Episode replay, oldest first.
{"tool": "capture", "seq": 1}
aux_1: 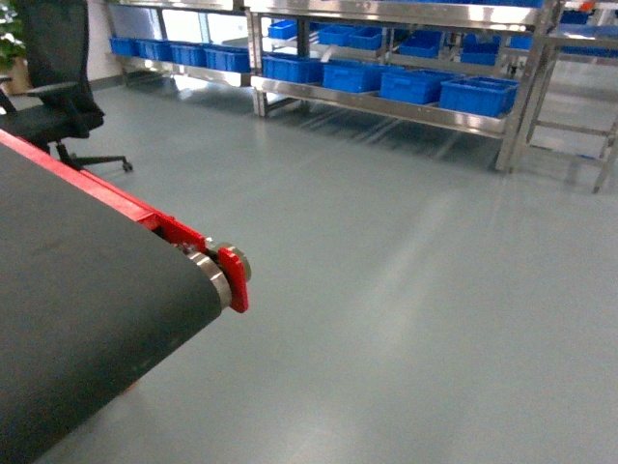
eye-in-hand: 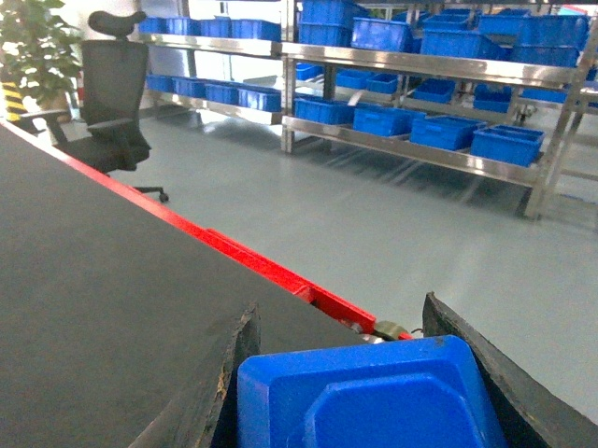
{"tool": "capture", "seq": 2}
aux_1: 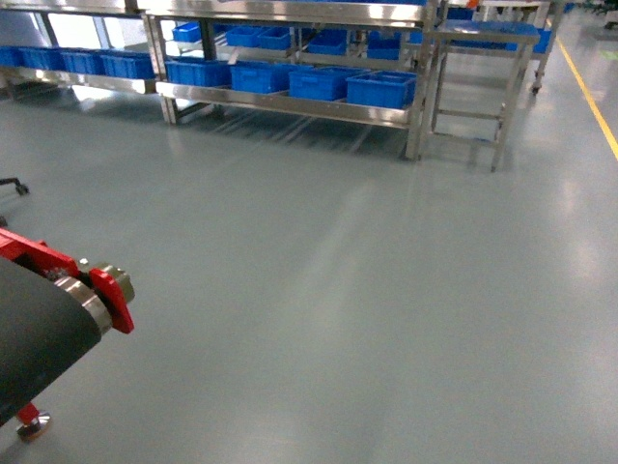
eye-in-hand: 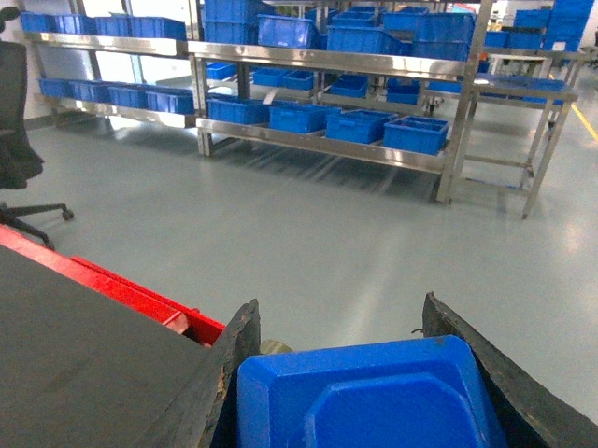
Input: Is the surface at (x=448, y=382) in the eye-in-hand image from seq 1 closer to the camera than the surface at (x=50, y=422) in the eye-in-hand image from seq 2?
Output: yes
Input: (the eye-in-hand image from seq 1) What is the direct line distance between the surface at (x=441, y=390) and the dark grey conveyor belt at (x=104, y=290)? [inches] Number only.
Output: 20.7
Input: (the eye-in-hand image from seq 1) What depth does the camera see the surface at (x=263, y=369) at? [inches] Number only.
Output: 2.7
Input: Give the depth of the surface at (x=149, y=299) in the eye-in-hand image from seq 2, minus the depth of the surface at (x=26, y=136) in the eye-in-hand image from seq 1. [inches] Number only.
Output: -21.9
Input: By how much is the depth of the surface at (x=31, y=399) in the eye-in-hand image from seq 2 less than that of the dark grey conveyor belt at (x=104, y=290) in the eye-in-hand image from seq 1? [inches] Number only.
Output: 5.7
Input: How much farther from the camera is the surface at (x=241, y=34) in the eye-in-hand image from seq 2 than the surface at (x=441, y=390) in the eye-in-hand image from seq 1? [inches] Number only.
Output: 96.0
